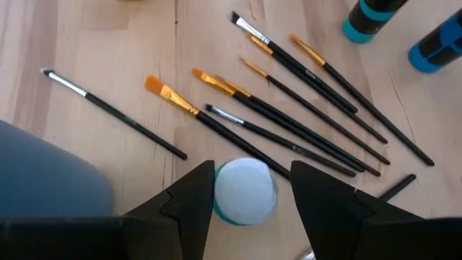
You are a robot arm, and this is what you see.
(1) how far do the fingers have to go forward to get to the blue paint bottle located at (437, 50)
I need it in millimeters. Number only.
Solution: 123
(2) You're looking through the wrist camera. How would you move to aim straight at the blue paint bottle located at (437, 50) in millimeters? Number only. Positive means right and down.
Solution: [172, -53]
